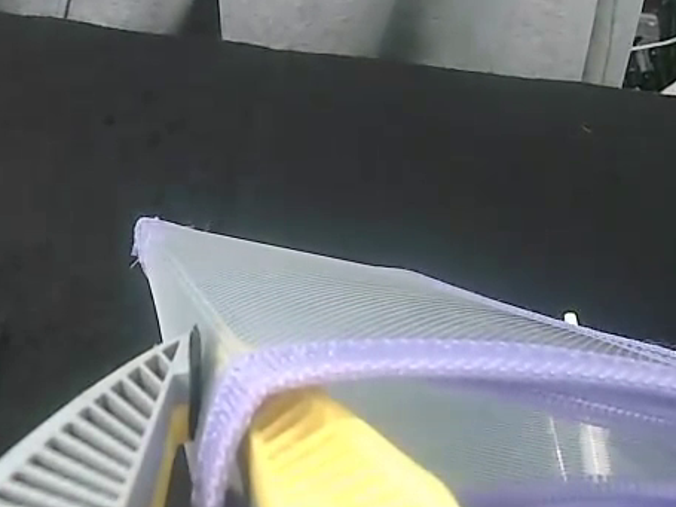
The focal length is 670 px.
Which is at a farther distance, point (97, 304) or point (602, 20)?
point (602, 20)

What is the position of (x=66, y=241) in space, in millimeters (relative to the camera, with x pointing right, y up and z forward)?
(-140, 6, 336)

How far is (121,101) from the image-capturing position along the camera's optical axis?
0.392 metres

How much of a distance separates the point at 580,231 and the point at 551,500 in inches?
9.86

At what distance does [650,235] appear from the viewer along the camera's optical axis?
374mm

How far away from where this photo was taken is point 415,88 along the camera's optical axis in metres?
0.418

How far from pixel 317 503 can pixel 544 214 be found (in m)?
0.308

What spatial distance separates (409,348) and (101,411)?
5.3 cm

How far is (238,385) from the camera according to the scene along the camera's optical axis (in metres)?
0.112

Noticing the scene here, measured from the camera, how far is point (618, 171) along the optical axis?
0.396 meters

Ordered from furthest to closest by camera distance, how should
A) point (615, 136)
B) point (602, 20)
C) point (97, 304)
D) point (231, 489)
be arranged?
point (602, 20) → point (615, 136) → point (97, 304) → point (231, 489)

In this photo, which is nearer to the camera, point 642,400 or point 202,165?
point 642,400

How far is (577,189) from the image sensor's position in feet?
1.268

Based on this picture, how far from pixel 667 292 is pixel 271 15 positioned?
0.305m

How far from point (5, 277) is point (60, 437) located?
254 mm

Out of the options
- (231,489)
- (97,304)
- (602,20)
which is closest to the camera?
(231,489)

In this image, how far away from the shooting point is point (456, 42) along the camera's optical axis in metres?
0.536

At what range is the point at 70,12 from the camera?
1.484 feet

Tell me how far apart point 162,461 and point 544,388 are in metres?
0.073

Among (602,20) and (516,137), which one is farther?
(602,20)

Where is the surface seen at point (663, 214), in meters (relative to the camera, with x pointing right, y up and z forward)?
(0.173, 0.021, 0.383)

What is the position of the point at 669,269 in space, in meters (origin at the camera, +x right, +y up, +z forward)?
(0.167, -0.008, 0.364)

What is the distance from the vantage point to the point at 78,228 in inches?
13.41
